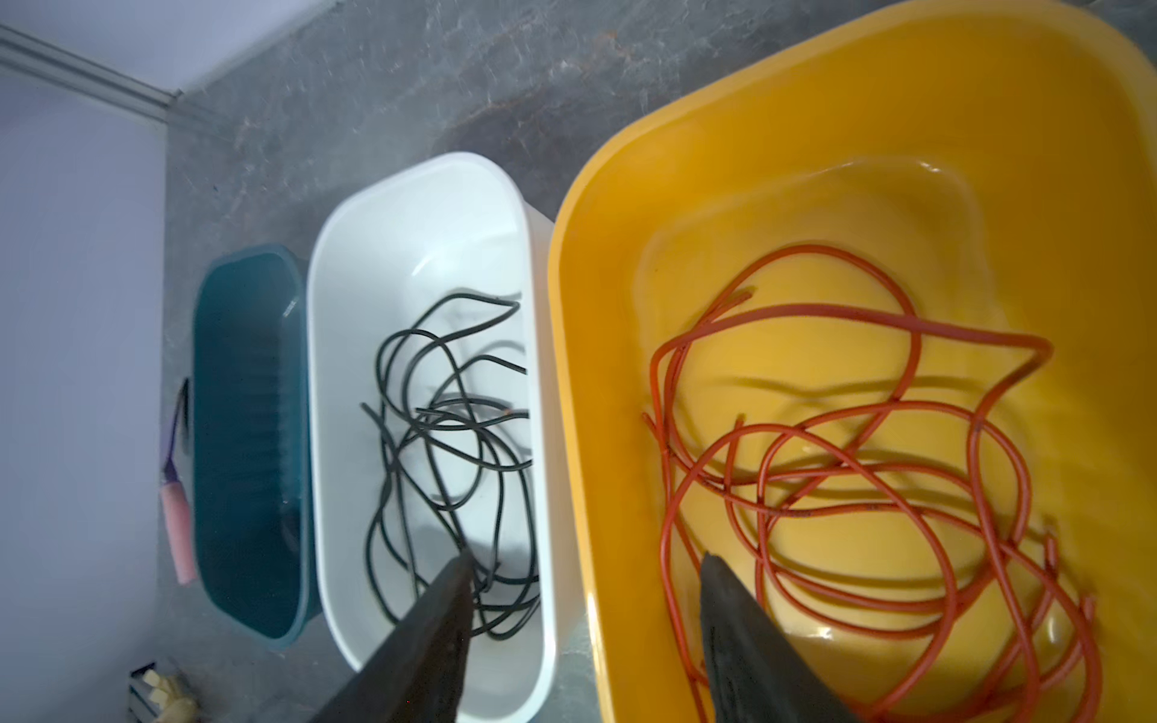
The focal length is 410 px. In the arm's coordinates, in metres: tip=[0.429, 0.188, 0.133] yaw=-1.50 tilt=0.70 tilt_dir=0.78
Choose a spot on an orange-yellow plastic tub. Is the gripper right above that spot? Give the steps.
Orange-yellow plastic tub: at (942, 139)
Where the gripper would land: (687, 475)
Offset right in the picture ≈ 0.091 m
Offset up in the picture ≈ 0.120 m
Picture right, in the arm's axes = (cos(yaw), sin(yaw)) = (cos(-1.50), sin(-1.50)) = (0.071, -0.997)
Picture up, in the arm's axes = (-sin(yaw), cos(yaw)) = (0.997, 0.071)
Move = offset right × picture right + offset up × picture up = 0.091 × (0.071, -0.997) + 0.120 × (0.997, 0.071) = (0.126, -0.082) m
Target = tip + move = (0.429, 0.188) + (0.126, -0.082) = (0.555, 0.106) m
Distance to move = √(0.126² + (-0.082)²) = 0.150 m
Lined up (within 0.02 m)? 0.150 ≥ 0.02, so no
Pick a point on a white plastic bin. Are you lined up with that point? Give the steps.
White plastic bin: at (440, 229)
Where the gripper would land: (687, 475)
Offset right in the picture ≈ -0.147 m
Offset up in the picture ≈ 0.124 m
Picture right, in the arm's axes = (cos(yaw), sin(yaw)) = (cos(-1.50), sin(-1.50)) = (0.071, -0.997)
Picture up, in the arm's axes = (-sin(yaw), cos(yaw)) = (0.997, 0.071)
Move = offset right × picture right + offset up × picture up = -0.147 × (0.071, -0.997) + 0.124 × (0.997, 0.071) = (0.113, 0.155) m
Target = tip + move = (0.429, 0.188) + (0.113, 0.155) = (0.542, 0.343) m
Distance to move = √(0.113² + 0.155²) = 0.192 m
Lined up (within 0.02 m)? 0.192 ≥ 0.02, so no
